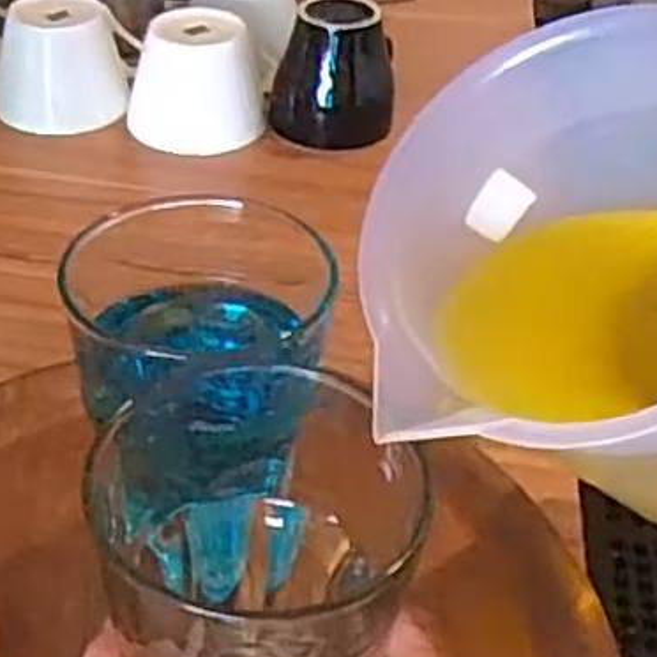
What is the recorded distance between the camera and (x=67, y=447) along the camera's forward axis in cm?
44.2

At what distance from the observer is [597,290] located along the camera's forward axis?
40.4 centimetres

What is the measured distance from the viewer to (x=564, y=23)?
297 mm

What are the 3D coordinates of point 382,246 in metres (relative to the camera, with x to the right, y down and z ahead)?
(0.015, -0.024, 0.319)

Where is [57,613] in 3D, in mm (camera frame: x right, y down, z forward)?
(-100, 106, 385)

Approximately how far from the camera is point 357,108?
2.229 feet

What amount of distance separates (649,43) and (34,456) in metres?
0.284

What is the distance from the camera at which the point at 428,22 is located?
819 mm

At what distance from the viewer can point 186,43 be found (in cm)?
64.0

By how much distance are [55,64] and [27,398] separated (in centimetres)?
27.7

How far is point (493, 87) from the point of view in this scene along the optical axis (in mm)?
311

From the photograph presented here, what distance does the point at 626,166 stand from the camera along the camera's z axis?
1.136 feet

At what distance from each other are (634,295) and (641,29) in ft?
0.442

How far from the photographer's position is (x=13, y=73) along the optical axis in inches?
25.48

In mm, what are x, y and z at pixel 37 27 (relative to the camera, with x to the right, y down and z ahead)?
(-180, -187, 639)
